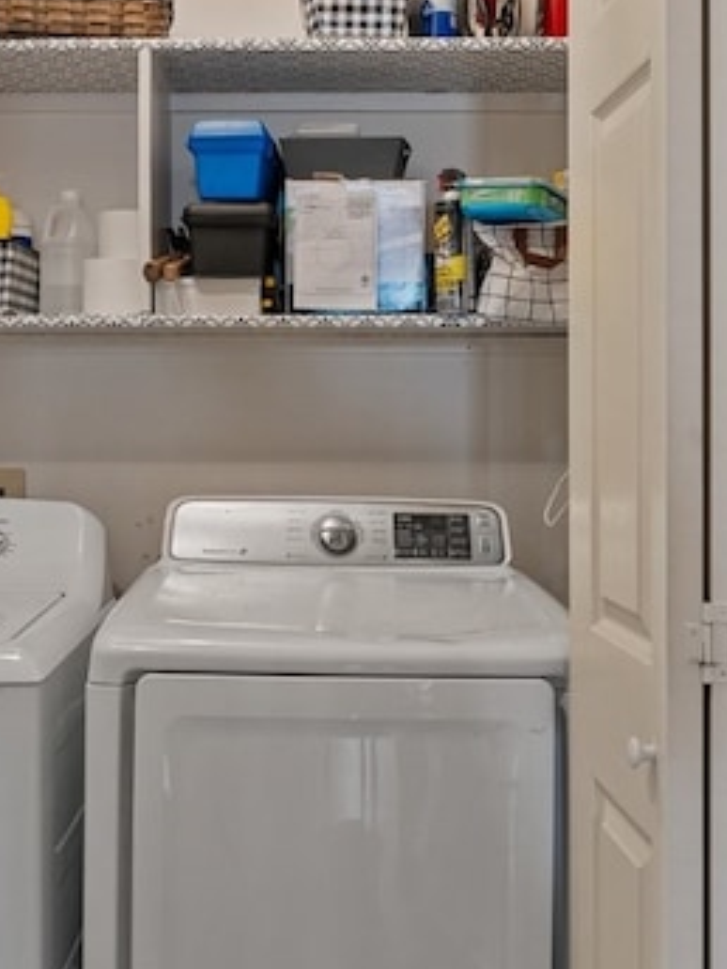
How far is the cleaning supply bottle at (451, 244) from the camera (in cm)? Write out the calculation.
Endpoints: (450, 170), (453, 319)
Real size ≈ 25.2 cm
Size in the image = √((453 - 450)² + (319 - 170)²) = 149 px
Focal length ≈ 1450 px
Distance from the camera = focal length × real size / size in the image = 1450 × 25.2 / 149 = 245.2 cm
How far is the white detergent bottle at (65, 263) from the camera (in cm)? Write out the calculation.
Endpoints: (65, 191), (65, 319)
Real size ≈ 23.6 cm
Size in the image = 319 - 191 = 128 px
Distance from the camera = focal length × real size / size in the image = 1450 × 23.6 / 128 = 267.3 cm
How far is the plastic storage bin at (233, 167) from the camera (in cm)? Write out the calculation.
Endpoints: (189, 162), (280, 162)
Real size ≈ 15.8 cm
Size in the image = 280 - 189 = 91 px
Distance from the camera = focal length × real size / size in the image = 1450 × 15.8 / 91 = 251.8 cm
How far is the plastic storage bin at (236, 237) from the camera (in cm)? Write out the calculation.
Endpoints: (185, 241), (278, 241)
Real size ≈ 16.3 cm
Size in the image = 278 - 185 = 93 px
Distance from the camera = focal length × real size / size in the image = 1450 × 16.3 / 93 = 254.1 cm
